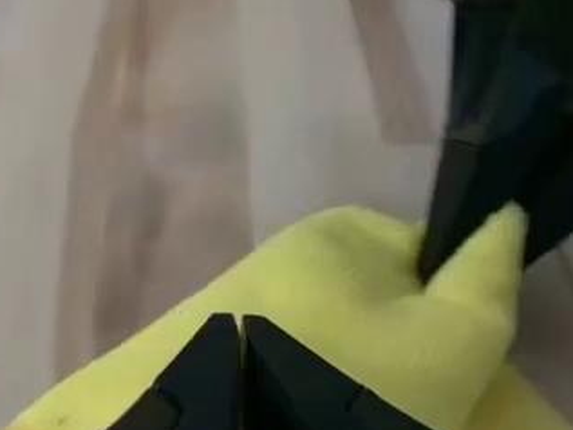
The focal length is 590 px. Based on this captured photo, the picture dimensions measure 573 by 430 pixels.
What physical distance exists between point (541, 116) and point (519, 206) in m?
0.020

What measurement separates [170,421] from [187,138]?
0.470 ft

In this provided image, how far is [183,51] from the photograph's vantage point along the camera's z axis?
0.223m

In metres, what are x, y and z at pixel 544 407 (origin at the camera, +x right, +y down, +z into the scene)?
(0.060, 0.046, 0.149)

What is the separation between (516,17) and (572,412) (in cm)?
9.3

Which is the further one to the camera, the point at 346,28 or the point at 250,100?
the point at 346,28

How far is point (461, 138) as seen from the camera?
141mm

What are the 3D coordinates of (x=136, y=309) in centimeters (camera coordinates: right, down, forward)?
(-4.1, 2.6, 15.6)

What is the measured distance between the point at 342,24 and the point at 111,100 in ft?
0.317

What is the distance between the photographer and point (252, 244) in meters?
0.172

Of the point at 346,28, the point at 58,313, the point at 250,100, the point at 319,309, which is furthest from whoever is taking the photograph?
the point at 346,28

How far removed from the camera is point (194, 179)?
0.185 meters

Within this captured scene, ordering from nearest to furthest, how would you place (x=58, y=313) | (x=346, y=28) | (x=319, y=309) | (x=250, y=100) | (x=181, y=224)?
1. (x=319, y=309)
2. (x=58, y=313)
3. (x=181, y=224)
4. (x=250, y=100)
5. (x=346, y=28)

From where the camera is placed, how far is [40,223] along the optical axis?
6.69 inches

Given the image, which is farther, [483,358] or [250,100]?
[250,100]

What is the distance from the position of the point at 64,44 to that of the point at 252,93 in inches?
3.13

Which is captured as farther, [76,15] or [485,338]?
[76,15]

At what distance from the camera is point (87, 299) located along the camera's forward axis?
15.6 cm

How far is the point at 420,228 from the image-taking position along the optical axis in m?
0.157

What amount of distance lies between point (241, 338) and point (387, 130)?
127 mm

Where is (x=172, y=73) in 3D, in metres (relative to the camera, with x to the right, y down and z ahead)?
(-0.043, -0.053, 0.216)

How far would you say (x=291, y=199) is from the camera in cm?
18.4

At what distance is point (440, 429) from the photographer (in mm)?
116
